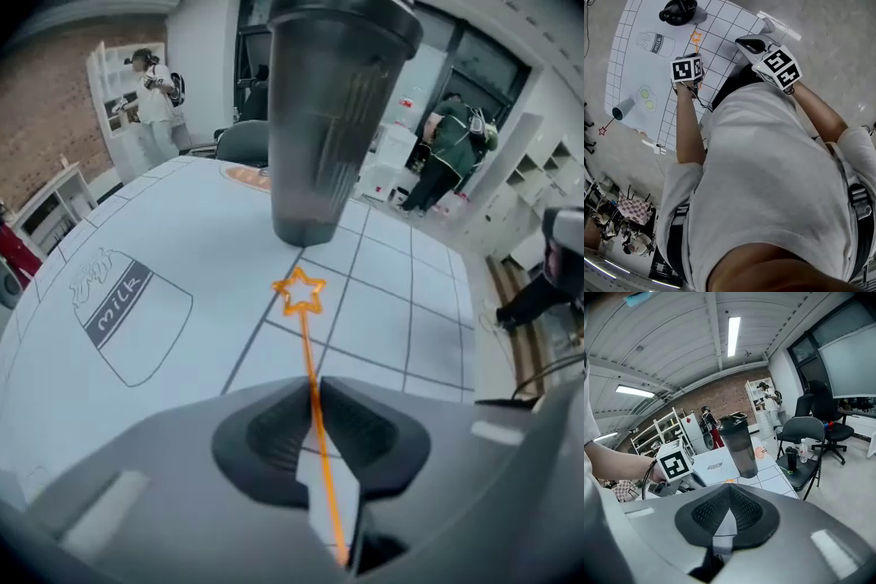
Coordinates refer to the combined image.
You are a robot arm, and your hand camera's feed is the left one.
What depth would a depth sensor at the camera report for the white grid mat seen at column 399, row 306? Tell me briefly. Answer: 14.1 centimeters or so.
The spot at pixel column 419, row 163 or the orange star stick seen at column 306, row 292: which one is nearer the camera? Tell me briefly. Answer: the orange star stick seen at column 306, row 292
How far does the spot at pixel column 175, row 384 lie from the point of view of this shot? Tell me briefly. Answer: About 10.1 centimeters from the camera.
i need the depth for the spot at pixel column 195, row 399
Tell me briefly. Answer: Estimated at 9.8 centimeters.
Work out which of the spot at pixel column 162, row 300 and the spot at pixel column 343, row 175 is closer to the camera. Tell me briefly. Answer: The spot at pixel column 343, row 175 is nearer.
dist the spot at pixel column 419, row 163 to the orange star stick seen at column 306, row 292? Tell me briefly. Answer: About 259.7 centimeters, straight-line.
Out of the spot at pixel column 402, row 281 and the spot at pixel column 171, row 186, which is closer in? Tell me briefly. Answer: Pretty sure it's the spot at pixel column 402, row 281.
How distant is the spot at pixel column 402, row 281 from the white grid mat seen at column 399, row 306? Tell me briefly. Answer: I get 3.4 centimeters.
